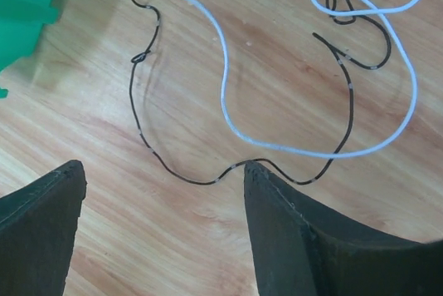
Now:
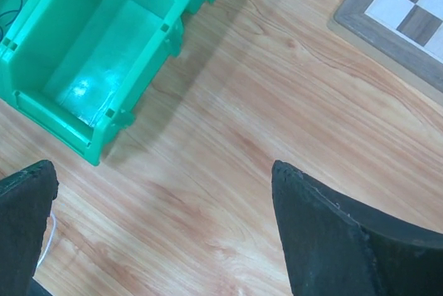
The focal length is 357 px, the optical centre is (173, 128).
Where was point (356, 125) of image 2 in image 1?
out of view
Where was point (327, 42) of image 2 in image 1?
out of view
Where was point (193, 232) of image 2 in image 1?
[171, 195]
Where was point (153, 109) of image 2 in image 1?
out of view
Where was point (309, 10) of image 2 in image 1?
out of view
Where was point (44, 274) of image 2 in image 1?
out of view
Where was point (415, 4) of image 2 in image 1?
out of view
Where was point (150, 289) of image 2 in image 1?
[117, 280]
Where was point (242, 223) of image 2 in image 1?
hidden
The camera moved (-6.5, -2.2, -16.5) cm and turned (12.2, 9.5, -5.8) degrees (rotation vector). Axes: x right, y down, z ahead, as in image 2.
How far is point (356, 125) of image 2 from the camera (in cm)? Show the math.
In image 1: out of view, so can't triangulate
Depth by eye ≈ 35.8 cm
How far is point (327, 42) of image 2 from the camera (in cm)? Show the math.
In image 1: out of view, so can't triangulate
Depth by eye ≈ 36.9 cm
